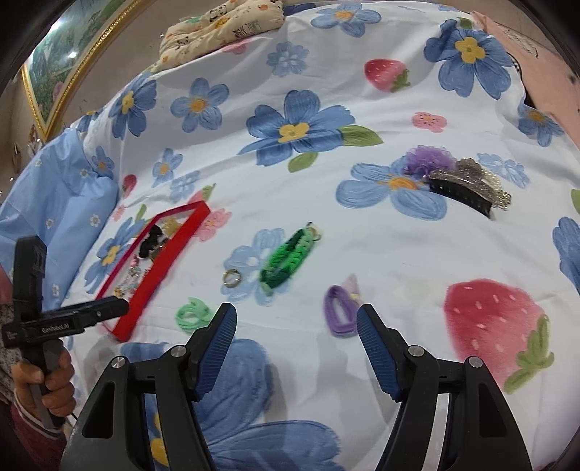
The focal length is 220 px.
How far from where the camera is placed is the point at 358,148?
36.7 centimetres

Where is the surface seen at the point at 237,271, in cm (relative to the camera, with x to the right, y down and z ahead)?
(-6.8, 2.7, 26.1)

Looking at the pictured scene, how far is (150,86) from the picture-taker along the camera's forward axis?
434 mm

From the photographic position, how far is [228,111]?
50.1 centimetres

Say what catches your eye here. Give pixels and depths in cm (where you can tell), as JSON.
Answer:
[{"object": "tray", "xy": [152, 275], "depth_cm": 29.3}, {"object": "patterned cushion", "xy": [221, 21]}, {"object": "purple hair tie", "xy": [339, 312]}, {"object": "blue pillow", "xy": [54, 202]}]

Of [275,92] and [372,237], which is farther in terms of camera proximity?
[275,92]

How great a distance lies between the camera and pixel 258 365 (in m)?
0.151

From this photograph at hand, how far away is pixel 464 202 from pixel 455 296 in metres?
0.132

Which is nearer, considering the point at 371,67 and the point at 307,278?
the point at 307,278

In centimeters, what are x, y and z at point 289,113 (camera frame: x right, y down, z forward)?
(-1.2, -34.3, 49.2)

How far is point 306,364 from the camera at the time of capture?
15.3cm

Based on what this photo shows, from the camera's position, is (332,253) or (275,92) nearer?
(332,253)

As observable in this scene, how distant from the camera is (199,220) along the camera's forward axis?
0.379 metres

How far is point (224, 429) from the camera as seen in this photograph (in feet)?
0.410

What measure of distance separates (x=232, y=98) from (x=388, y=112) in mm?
401

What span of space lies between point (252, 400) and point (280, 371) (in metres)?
0.033

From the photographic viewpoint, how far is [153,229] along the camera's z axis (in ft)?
1.376

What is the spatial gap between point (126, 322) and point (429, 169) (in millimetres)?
473
